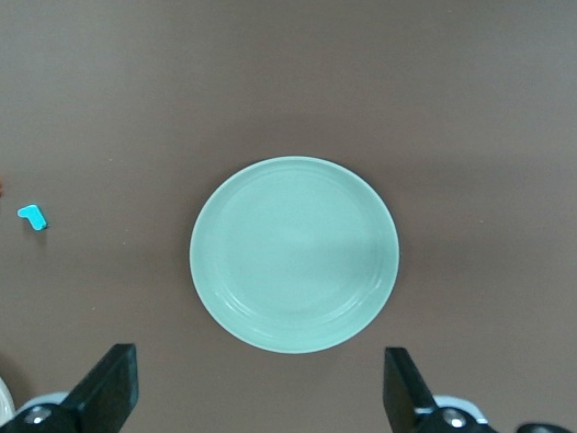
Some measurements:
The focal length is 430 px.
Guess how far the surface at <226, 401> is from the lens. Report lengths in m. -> Roughly 0.479 metres from the viewpoint.
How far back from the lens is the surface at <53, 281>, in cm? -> About 44.4 centimetres from the camera.
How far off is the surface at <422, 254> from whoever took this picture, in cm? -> 43.0 centimetres from the camera.
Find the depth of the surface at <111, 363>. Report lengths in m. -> That's 0.134 metres.
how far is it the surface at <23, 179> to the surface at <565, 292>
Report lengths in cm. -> Close to 56.1 centimetres.
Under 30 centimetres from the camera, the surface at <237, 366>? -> no
